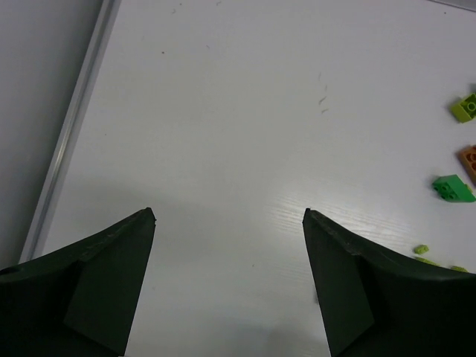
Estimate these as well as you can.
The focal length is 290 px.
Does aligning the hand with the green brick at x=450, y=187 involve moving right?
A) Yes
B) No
A

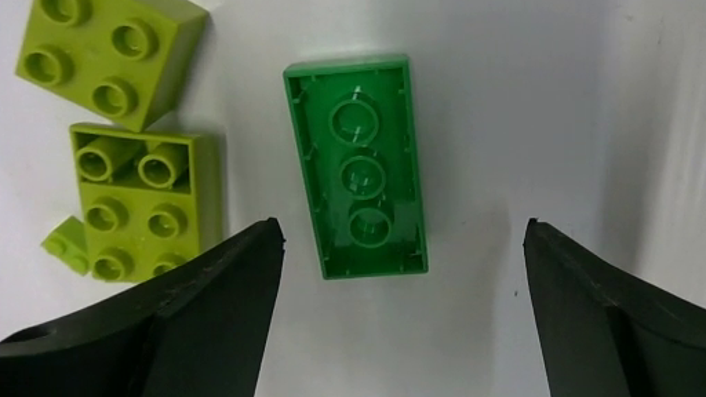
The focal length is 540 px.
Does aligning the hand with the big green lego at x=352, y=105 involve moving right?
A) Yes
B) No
B

